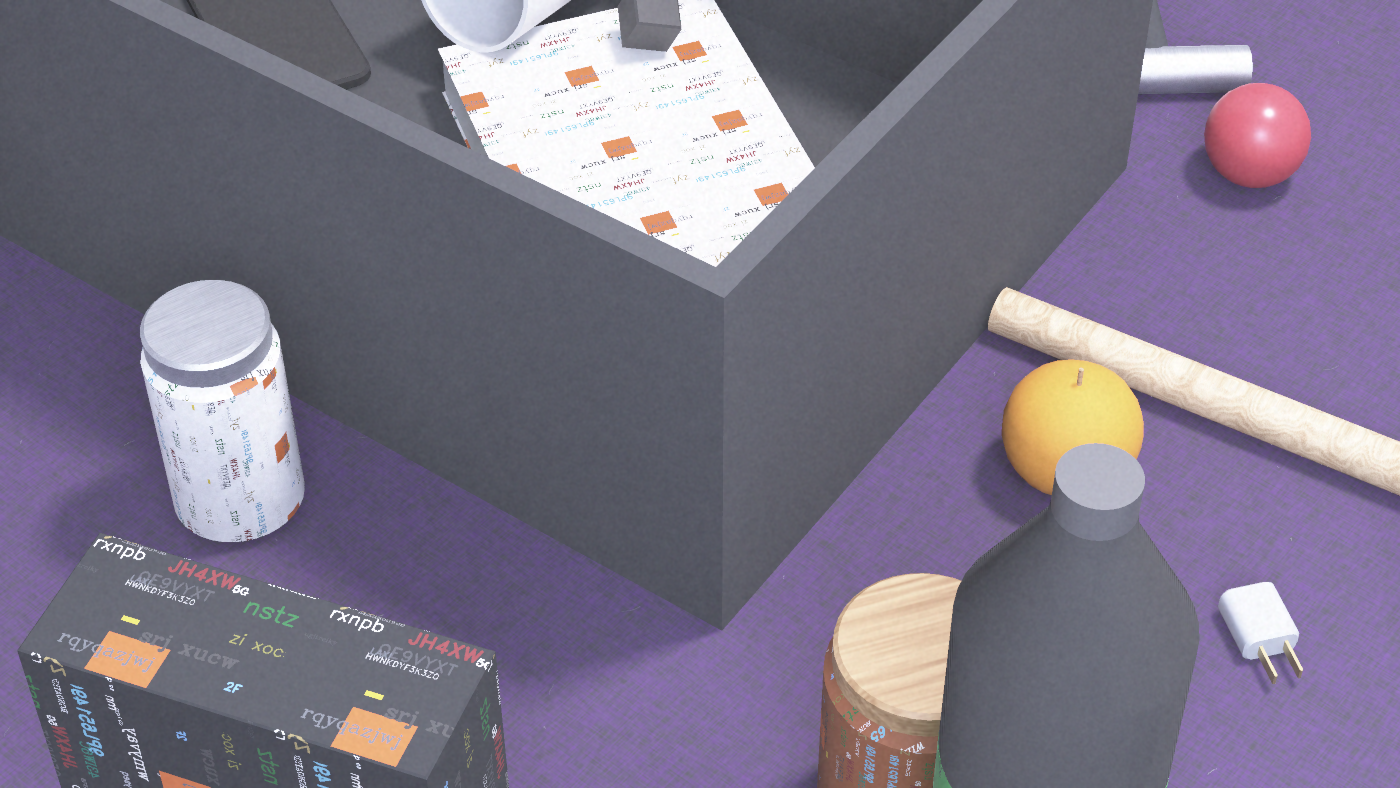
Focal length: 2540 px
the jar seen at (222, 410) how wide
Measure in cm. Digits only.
6

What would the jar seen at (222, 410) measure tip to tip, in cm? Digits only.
13

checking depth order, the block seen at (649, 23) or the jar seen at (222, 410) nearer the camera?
jar

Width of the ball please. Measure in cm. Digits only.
6

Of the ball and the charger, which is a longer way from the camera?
ball

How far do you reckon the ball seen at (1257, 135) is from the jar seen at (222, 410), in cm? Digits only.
58

